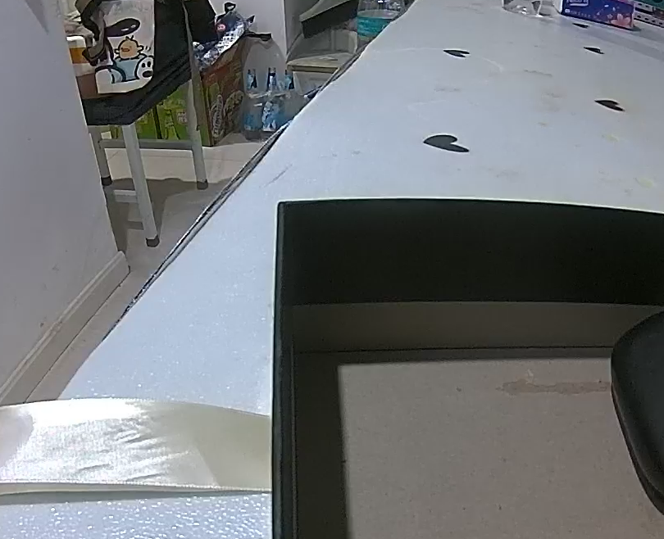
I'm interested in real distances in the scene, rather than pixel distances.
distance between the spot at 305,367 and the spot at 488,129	28.4 cm
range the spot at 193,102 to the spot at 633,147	155.6 cm
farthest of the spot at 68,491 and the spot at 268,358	the spot at 268,358
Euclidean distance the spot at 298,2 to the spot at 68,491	220.9 cm
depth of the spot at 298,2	210.9 cm
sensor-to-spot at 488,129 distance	43.7 cm
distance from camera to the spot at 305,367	22.7 cm
